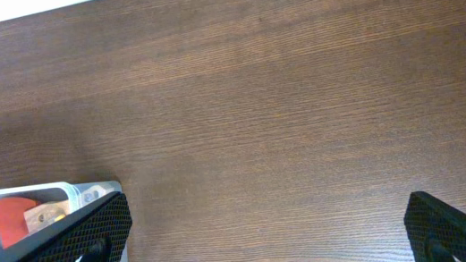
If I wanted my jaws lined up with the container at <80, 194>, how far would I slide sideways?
0.209 metres to the left
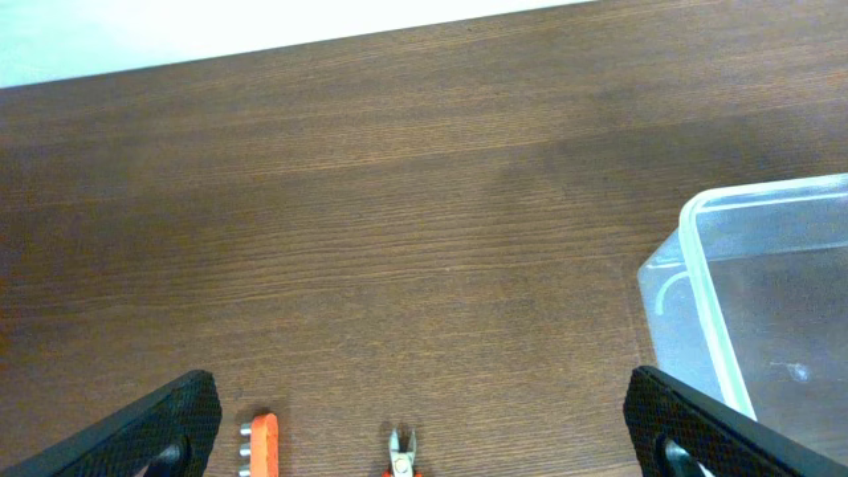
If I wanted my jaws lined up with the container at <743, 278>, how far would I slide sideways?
0.223 metres to the right
